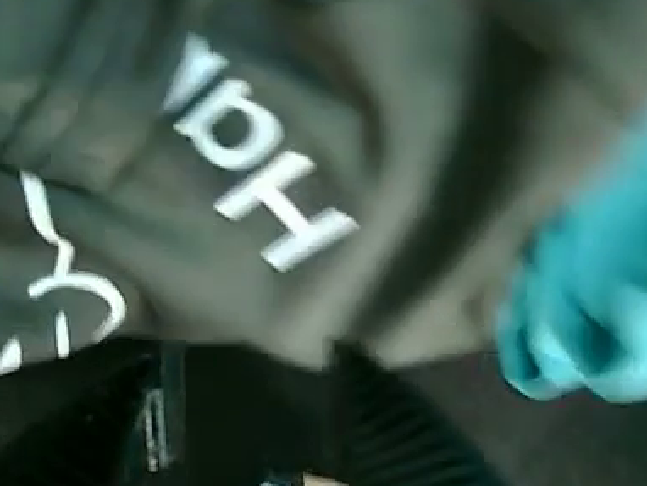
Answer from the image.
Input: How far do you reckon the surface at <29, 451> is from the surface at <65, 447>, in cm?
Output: 0.5 cm or so.
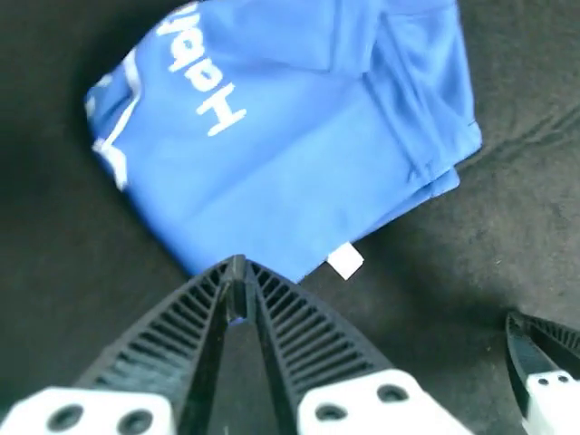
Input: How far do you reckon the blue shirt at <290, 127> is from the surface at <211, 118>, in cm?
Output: 3.9 cm or so.
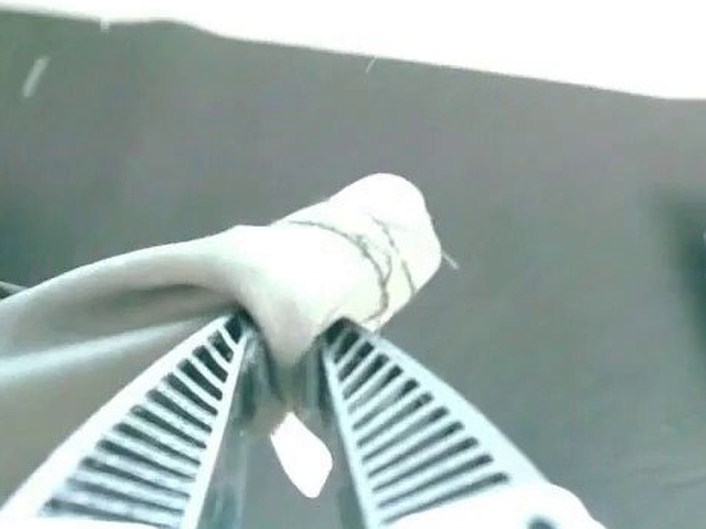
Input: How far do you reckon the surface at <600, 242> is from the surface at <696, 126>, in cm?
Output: 11.6 cm or so.
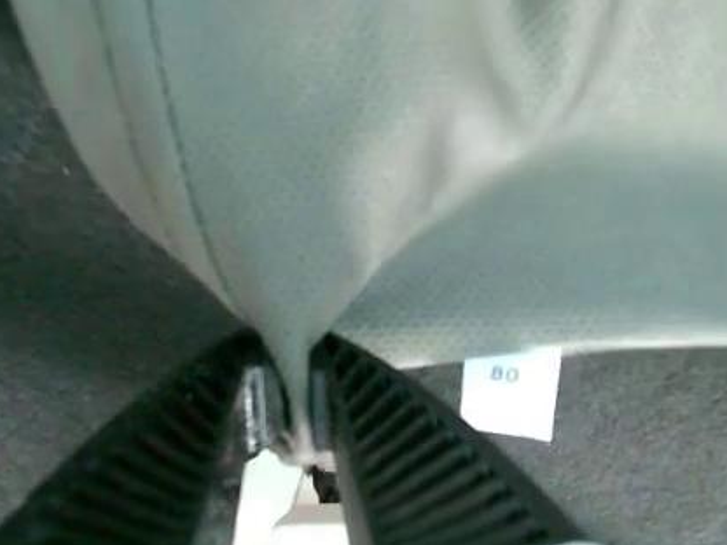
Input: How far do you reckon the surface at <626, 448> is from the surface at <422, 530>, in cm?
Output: 14.0 cm or so.
